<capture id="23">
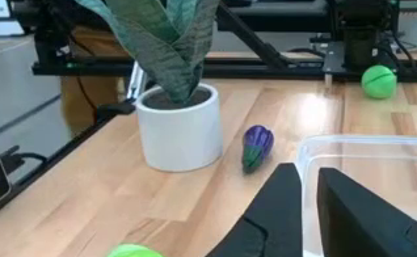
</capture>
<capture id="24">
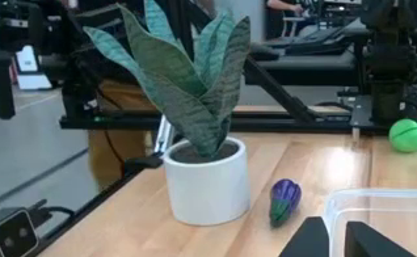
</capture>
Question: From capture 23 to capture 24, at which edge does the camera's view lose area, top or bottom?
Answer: bottom

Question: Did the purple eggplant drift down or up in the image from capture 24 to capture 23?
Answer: up

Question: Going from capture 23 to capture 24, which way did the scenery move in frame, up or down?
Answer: down

